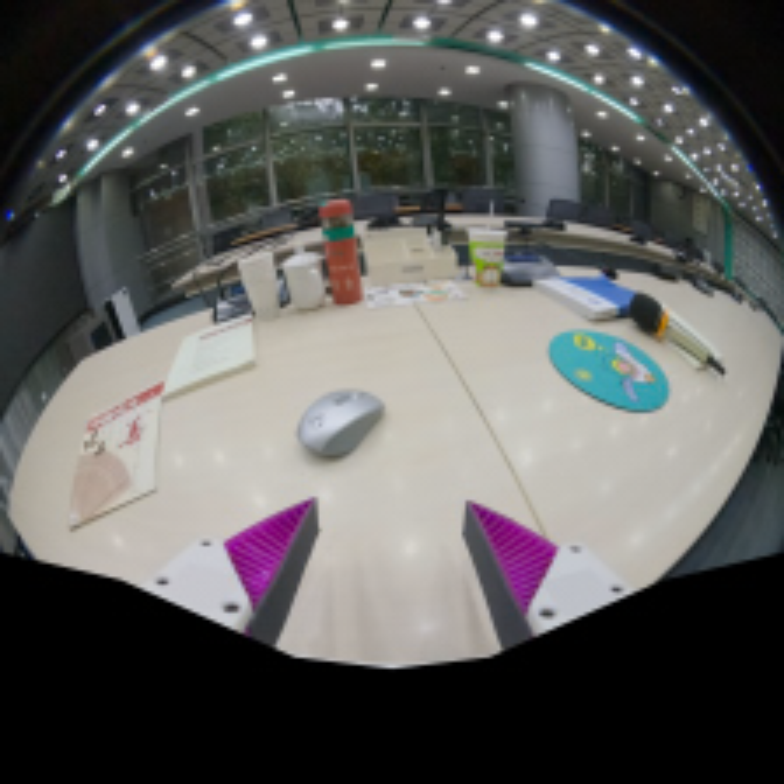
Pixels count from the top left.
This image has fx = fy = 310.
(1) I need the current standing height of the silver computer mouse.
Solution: I'd say 1.4 inches.
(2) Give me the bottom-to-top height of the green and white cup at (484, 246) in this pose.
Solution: It's 5.3 inches tall.
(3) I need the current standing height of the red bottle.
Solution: Its top is 8.2 inches up.
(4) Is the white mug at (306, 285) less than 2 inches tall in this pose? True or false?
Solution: False.
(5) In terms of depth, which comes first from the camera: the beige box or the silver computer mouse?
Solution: The closer one is the silver computer mouse.
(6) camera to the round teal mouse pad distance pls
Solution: 14.5 inches from the camera.
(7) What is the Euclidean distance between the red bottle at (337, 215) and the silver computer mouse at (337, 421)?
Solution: Somewhere around 17.3 inches.
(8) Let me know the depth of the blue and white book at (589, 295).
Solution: I'd say 21.5 inches.
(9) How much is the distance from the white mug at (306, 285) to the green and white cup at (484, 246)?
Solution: 15.0 inches
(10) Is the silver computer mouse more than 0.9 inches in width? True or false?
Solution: True.
